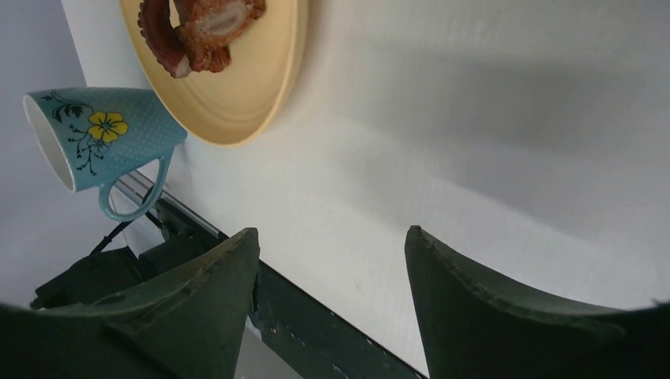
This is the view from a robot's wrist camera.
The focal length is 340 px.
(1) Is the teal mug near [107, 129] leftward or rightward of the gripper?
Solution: Left.
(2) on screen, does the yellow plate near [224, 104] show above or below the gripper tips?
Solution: Above.
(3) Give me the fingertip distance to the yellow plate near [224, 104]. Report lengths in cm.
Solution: 16.9 centimeters.
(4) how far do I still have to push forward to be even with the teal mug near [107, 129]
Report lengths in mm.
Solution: 128 millimeters.
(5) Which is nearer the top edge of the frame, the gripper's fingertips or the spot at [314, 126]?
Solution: The spot at [314, 126].
